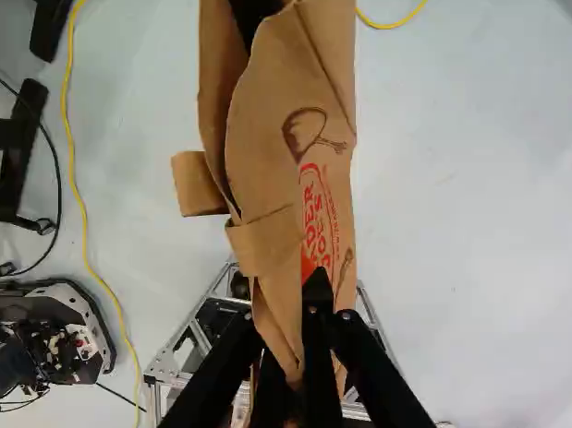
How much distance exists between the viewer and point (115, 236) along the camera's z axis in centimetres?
96.3

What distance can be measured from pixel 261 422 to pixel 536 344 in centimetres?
158.9

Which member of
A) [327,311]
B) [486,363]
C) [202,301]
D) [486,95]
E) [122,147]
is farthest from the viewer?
[486,363]

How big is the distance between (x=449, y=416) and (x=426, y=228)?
3.750 feet

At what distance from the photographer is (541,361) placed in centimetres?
95.5

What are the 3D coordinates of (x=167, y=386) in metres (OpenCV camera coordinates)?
(-0.222, 0.325, 0.405)

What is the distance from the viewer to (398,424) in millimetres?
73

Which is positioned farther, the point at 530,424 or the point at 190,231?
the point at 530,424

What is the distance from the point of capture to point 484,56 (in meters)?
0.689

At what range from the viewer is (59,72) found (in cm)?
81.5

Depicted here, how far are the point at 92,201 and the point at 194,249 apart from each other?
451 millimetres

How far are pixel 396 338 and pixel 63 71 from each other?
1735 millimetres

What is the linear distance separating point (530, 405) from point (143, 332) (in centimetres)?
209.8

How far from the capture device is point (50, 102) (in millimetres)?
844

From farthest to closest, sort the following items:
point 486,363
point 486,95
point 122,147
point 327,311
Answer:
point 486,363 → point 122,147 → point 486,95 → point 327,311

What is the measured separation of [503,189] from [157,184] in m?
1.327

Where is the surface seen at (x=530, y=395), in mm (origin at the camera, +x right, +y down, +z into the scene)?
(1313, 973, 1012)

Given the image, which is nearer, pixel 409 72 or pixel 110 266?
pixel 409 72

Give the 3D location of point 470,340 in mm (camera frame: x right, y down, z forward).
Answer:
(874, 601, 962)

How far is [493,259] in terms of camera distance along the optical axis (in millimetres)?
856

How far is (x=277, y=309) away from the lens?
0.397 ft

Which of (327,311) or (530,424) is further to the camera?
(530,424)

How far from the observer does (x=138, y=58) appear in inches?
30.86
